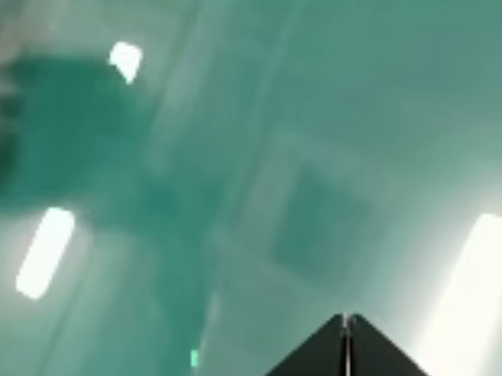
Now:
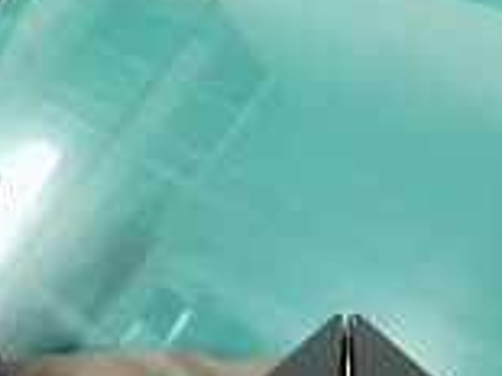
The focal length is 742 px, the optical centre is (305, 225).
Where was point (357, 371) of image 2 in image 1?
on the gripper
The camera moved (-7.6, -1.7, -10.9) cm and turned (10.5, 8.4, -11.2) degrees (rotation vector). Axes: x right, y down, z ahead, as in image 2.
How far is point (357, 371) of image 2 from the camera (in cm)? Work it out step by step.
In image 1: it moves with the camera, so can't triangulate
Depth by eye ≈ 14.3 cm
